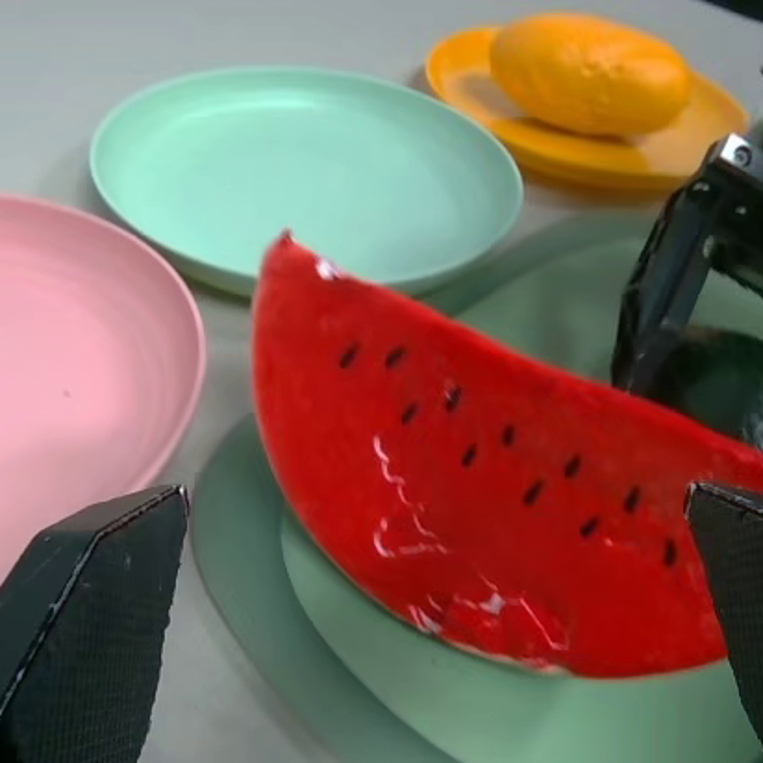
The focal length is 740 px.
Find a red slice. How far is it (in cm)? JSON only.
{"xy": [497, 493], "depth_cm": 17.3}
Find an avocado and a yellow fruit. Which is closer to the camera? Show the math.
Avocado: pixel (725, 378), depth ≈ 20.9 cm
Yellow fruit: pixel (591, 76), depth ≈ 38.0 cm
Compare the depths: 20.9 < 38.0
Closer: avocado
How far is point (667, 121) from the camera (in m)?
0.400
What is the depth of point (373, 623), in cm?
19.9
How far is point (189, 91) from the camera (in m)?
0.362
